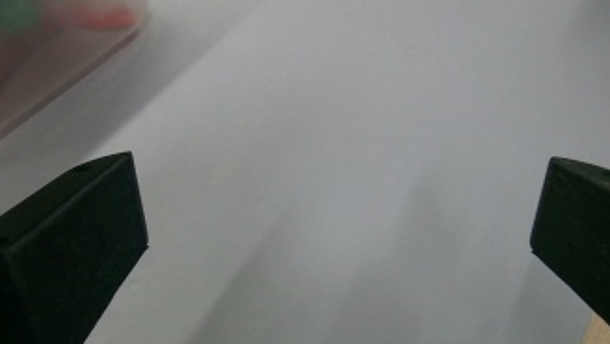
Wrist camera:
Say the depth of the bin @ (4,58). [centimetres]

approximately 15.3 cm

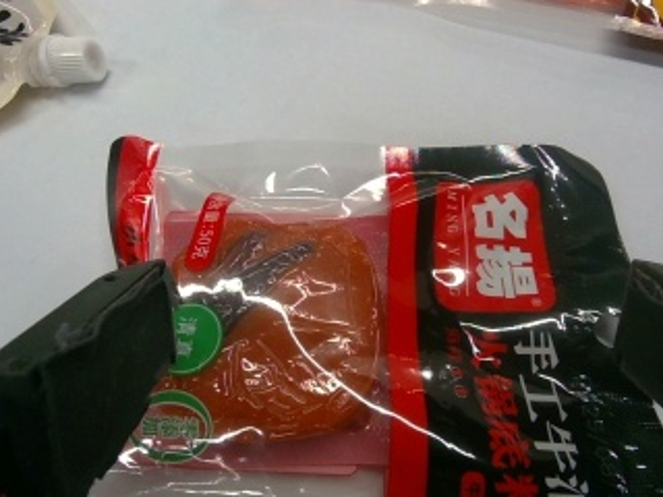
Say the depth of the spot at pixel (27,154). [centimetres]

approximately 17.9 cm

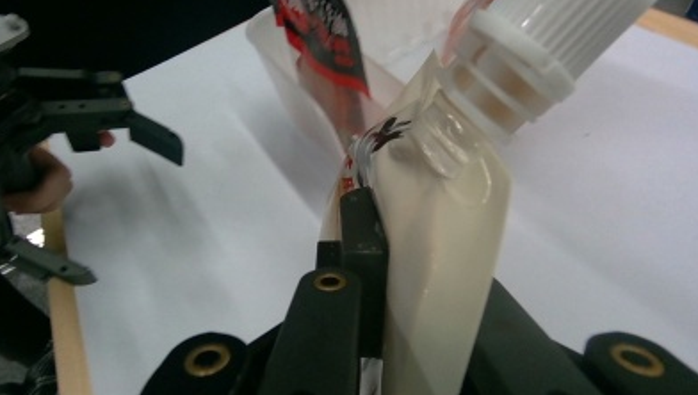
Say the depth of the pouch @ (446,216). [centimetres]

approximately 7.3 cm

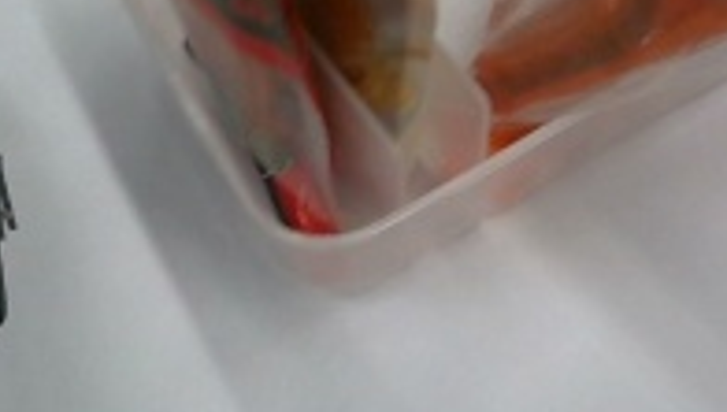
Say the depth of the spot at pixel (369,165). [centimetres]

approximately 20.5 cm

